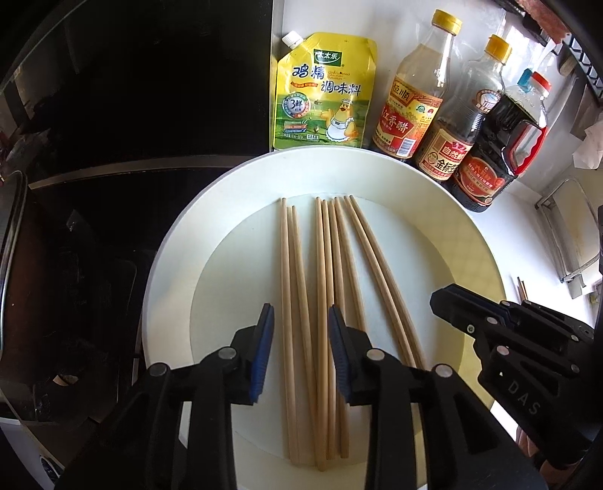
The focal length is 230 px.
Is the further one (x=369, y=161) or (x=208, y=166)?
(x=208, y=166)

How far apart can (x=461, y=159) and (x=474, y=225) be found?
0.456 feet

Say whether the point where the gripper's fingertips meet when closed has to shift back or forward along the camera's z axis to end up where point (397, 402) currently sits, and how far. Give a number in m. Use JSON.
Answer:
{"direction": "back", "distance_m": 0.077}

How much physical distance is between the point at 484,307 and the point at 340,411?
0.419 ft

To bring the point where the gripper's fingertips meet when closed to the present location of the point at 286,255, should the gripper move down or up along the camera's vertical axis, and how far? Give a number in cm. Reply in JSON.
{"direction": "up", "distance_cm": 3.2}

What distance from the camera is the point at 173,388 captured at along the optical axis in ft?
0.203

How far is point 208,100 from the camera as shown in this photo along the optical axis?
0.656 ft

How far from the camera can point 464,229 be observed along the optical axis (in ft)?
0.608

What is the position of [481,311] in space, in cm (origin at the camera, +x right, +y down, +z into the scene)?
(10.4, 3.4, 10.0)

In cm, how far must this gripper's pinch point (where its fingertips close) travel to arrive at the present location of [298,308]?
5.2

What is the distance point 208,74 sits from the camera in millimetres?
170

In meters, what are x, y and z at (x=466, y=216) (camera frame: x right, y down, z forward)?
(0.160, -0.034, 0.179)

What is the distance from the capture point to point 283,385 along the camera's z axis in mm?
155

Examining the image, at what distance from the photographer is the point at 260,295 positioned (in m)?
0.185

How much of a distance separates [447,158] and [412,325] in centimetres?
22.4

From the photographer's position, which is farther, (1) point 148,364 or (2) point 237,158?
(2) point 237,158

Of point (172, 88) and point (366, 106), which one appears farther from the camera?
point (366, 106)

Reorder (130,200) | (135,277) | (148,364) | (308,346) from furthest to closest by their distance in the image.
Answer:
(130,200) > (135,277) > (308,346) > (148,364)

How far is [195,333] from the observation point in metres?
0.165

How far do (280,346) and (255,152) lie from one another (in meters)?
0.229

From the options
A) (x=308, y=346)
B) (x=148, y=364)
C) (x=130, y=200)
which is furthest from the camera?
(x=130, y=200)

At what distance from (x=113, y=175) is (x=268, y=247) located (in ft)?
0.990

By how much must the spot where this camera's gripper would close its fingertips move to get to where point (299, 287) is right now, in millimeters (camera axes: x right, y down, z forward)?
(-2, -6, 57)

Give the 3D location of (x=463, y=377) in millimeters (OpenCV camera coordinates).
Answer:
(155, 119, 155)

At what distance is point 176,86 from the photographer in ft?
0.579

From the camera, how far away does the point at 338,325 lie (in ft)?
0.327
